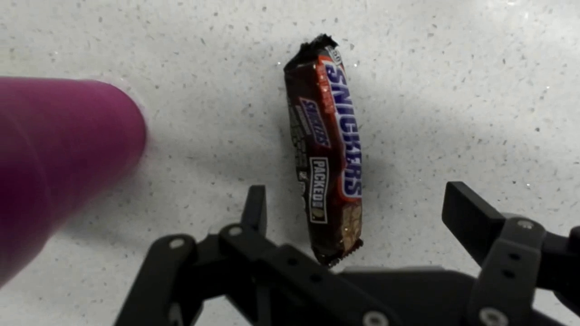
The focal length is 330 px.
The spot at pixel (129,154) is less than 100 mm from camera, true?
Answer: nope
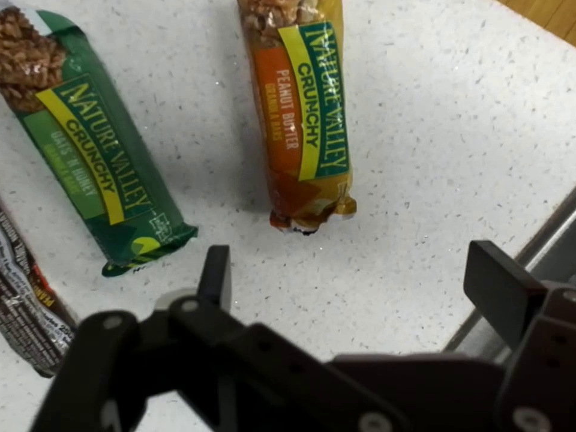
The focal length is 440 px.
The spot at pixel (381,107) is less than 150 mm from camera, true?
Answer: nope
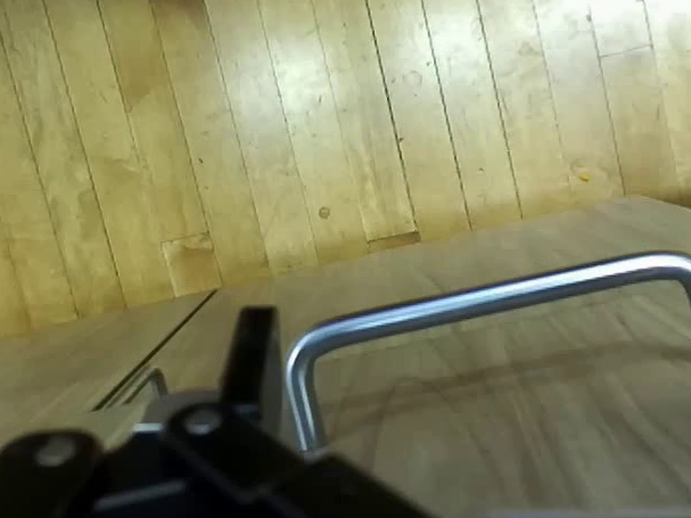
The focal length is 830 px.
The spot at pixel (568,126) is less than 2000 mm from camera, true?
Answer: yep
